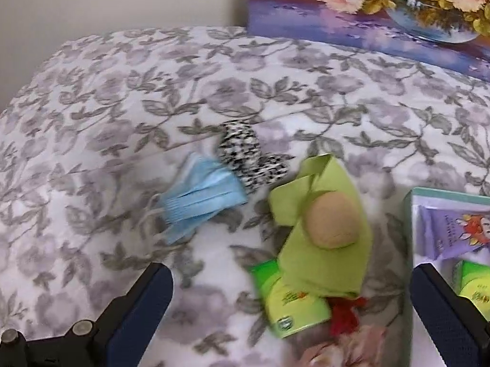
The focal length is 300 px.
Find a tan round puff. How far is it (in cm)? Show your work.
Location: (331, 221)
Edges: (304, 223), (361, 217)
Span in the image = sqrt((361 - 304)^2 + (223 - 217)^2) = 57 px
Physical span ≈ 5.1 cm
Depth = focal length * physical span / span in the image = 300 * 5.1 / 57 = 26.8 cm
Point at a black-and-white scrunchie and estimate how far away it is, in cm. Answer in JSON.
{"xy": [250, 156], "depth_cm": 26.2}
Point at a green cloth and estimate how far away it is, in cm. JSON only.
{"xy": [334, 261], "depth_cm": 24.2}
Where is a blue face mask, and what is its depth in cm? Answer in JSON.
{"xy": [199, 197], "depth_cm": 26.3}
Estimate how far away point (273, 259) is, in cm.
26.5
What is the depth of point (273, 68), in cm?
41.9
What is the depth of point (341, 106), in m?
0.354
